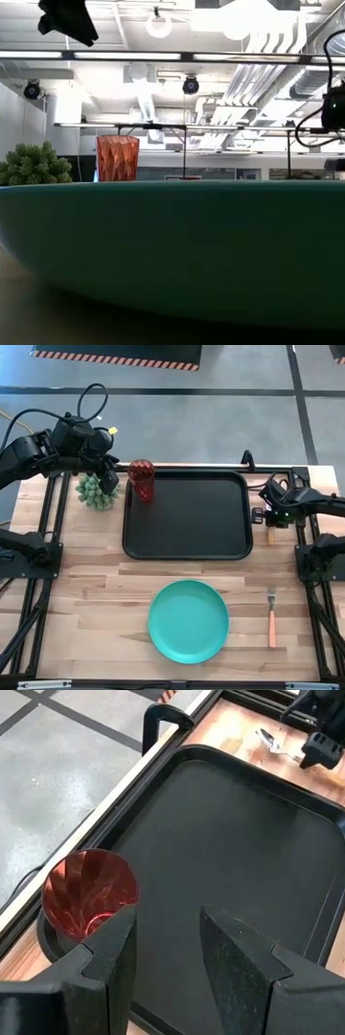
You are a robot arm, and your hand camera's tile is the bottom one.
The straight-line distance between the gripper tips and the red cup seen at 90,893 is 24.8 cm.
